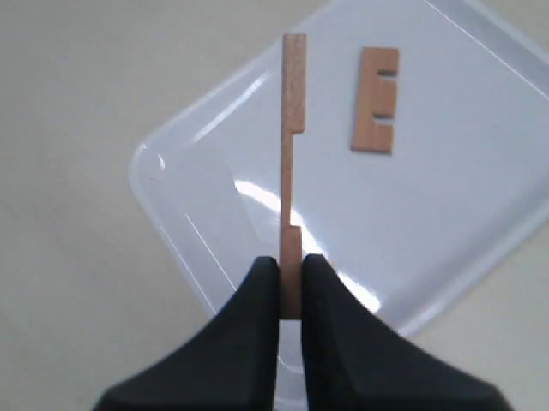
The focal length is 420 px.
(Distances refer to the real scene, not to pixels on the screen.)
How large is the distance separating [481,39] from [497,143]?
0.250ft

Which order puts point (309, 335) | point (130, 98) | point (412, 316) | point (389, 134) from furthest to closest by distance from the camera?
point (130, 98)
point (389, 134)
point (412, 316)
point (309, 335)

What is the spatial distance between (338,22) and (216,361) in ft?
0.957

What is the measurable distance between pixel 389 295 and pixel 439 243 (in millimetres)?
43

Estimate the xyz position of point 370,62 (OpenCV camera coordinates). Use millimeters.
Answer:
(67, -87, 292)

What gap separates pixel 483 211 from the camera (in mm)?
251

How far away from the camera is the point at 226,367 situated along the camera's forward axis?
63 mm

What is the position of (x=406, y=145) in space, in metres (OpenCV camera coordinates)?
(0.085, -0.028, 0.272)

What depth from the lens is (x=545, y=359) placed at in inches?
8.72

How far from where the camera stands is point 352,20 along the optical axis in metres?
0.310

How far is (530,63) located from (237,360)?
291 millimetres

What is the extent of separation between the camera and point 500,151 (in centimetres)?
26.2

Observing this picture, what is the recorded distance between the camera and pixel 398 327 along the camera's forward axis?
23.7 cm

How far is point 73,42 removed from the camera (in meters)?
0.339

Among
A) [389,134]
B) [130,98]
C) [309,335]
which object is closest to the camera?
[309,335]

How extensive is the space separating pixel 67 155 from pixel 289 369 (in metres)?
0.211

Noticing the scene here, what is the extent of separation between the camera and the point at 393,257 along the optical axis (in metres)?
0.249

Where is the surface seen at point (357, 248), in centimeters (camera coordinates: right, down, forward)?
(5.0, 3.6, 25.4)

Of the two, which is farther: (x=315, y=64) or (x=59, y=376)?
(x=315, y=64)

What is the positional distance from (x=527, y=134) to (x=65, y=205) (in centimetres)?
30.3

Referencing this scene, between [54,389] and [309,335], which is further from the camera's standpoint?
[54,389]

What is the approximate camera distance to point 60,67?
33.2cm
